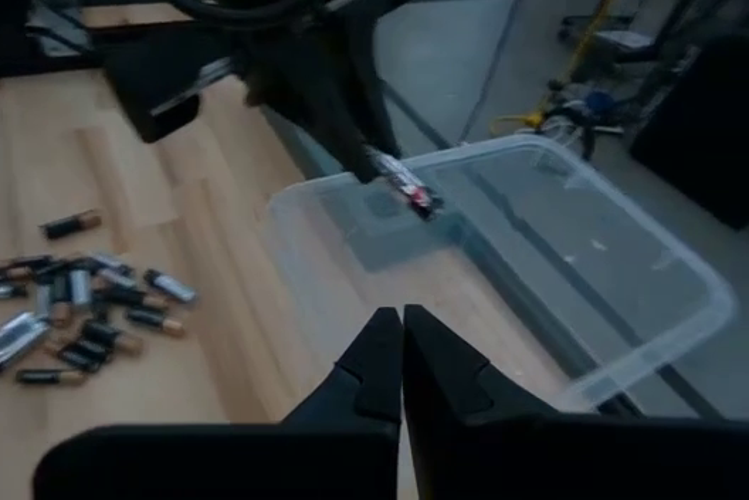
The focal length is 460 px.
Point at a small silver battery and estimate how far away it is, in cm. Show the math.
Position in the image: (159, 280)
Edge pixels: (145, 273), (193, 298)
Apparent size = √((193 − 145)² + (298 − 273)²) = 54 px
Real size ≈ 4.8 cm
Distance = focal length × real size ÷ apparent size = 460 × 4.8 ÷ 54 = 40.9 cm
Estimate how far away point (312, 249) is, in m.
0.46
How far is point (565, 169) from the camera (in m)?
0.36
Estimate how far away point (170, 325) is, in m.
0.37
